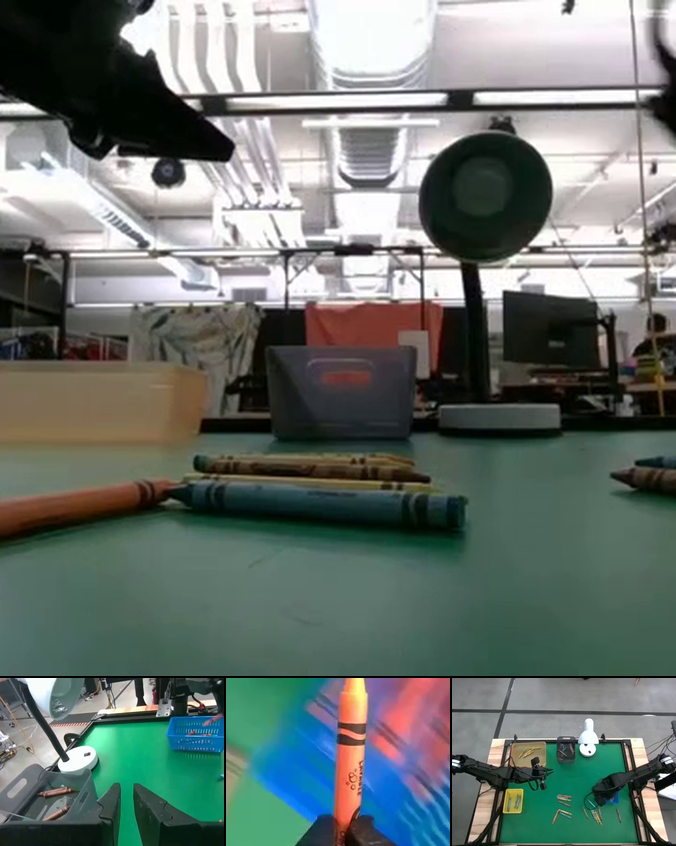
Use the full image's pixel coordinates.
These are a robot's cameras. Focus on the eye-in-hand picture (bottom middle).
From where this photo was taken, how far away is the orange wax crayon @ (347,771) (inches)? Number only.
3.8

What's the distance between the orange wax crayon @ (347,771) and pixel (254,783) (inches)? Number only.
4.9

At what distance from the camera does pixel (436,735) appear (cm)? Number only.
19.4

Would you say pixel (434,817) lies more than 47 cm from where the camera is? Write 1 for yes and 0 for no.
0

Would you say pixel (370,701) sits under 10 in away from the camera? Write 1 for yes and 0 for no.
1

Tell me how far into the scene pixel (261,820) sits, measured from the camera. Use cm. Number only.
22.0

